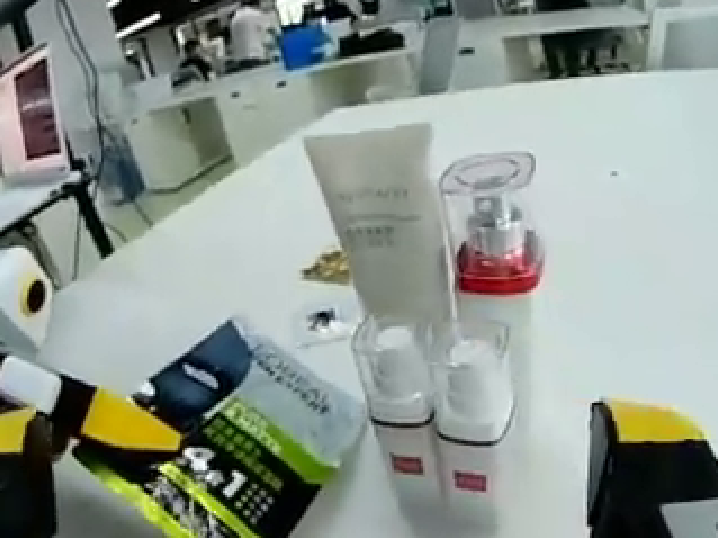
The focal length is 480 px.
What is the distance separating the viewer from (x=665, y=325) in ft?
0.967

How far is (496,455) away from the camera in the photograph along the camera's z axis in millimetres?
176

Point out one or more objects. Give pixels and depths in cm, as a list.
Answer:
- red collar [500,273]: 19.0 cm
- small white packet [325,323]: 42.0 cm
- small gold packet [327,266]: 50.5 cm
- white tube [377,221]: 21.3 cm

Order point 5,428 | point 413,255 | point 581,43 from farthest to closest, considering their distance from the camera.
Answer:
point 581,43 → point 413,255 → point 5,428

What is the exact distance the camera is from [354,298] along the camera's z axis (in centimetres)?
44.2

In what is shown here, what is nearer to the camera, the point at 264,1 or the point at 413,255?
the point at 413,255

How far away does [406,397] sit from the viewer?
0.615 feet

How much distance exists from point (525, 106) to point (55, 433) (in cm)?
91.3

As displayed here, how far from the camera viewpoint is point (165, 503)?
0.642ft

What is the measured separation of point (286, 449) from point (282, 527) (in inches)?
1.87

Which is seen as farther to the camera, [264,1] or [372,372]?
[264,1]

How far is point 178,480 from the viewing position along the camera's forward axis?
20.6cm

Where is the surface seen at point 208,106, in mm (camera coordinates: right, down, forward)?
(-1247, -1332, 3648)

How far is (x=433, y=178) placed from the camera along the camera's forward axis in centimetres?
19.7

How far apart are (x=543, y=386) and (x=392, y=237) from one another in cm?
16.0

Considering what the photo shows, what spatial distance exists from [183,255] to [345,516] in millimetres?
479

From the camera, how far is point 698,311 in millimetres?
291

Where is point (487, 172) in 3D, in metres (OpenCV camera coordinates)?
(0.053, -0.038, 0.187)
